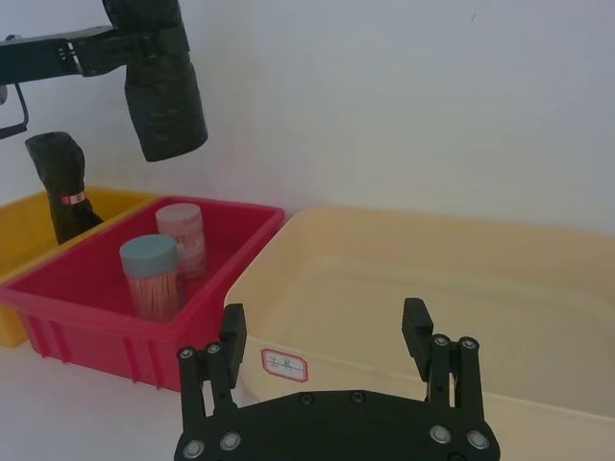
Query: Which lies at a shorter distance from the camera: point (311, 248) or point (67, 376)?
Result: That's point (67, 376).
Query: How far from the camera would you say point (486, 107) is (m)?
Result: It's 0.374 m away.
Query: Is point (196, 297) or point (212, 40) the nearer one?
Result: I'd say point (196, 297).
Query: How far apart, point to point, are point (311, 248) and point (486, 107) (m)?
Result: Looks like 0.241 m.
